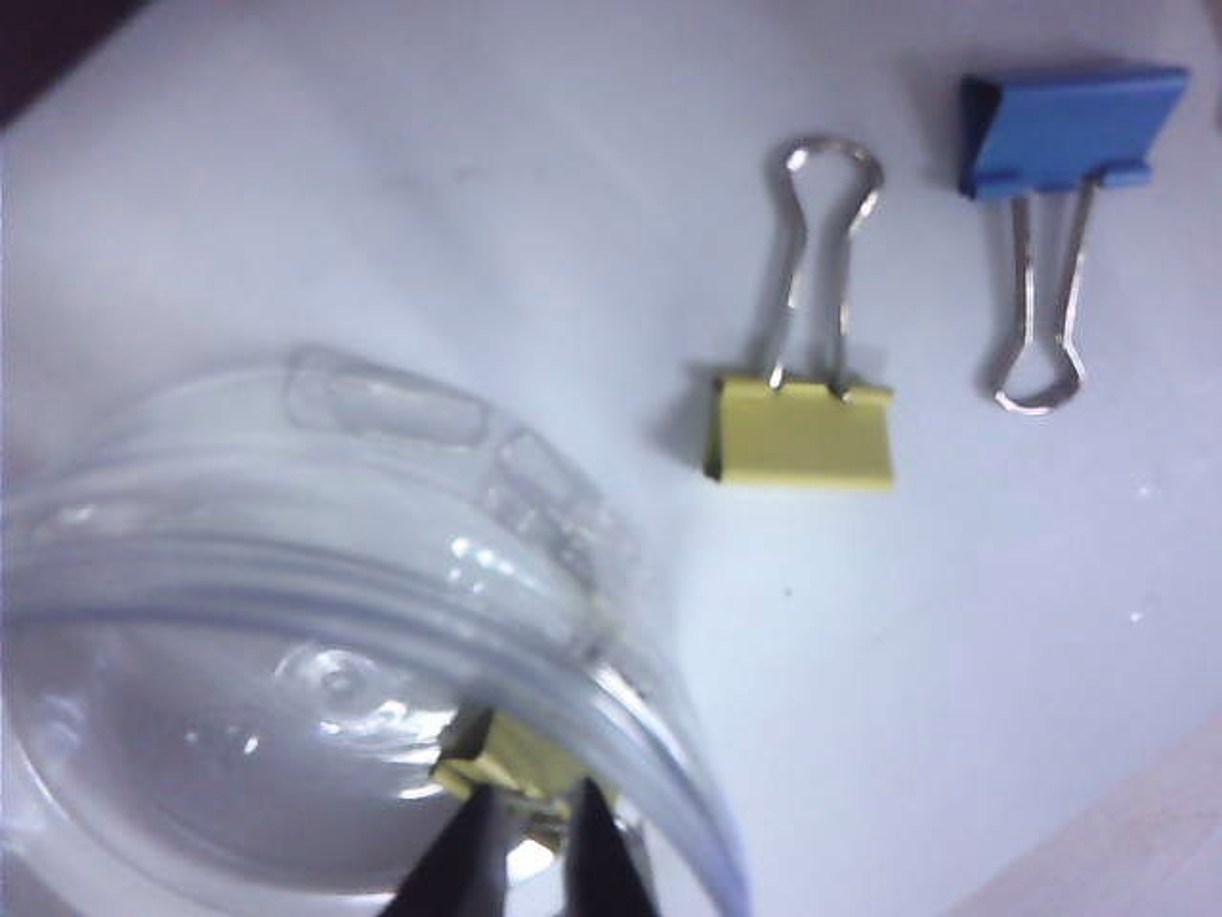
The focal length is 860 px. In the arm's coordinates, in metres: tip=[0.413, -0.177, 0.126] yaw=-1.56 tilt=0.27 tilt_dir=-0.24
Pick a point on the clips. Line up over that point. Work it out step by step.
Clips: at (802, 430)
Going straight down, the gripper lands at: (550, 636)
Offset right in the picture: about 0.035 m
Offset up in the picture: about 0.036 m
Picture right, in the arm's axes = (cos(yaw), sin(yaw)) = (cos(-1.56), sin(-1.56)) = (0.011, -1.000)
Picture up, in the arm's axes = (-sin(yaw), cos(yaw)) = (1.000, 0.011)
Move = offset right * picture right + offset up * picture up = 0.035 * (0.011, -1.000) + 0.036 * (1.000, 0.011) = (0.036, -0.035) m
Goal = tip + move = (0.413, -0.177) + (0.036, -0.035) = (0.449, -0.212) m
Distance to move = sqrt(0.036^2 + (-0.035)^2) = 0.050 m
Lined up to begin with (within 0.02 m)? 0.050 >= 0.02, so no
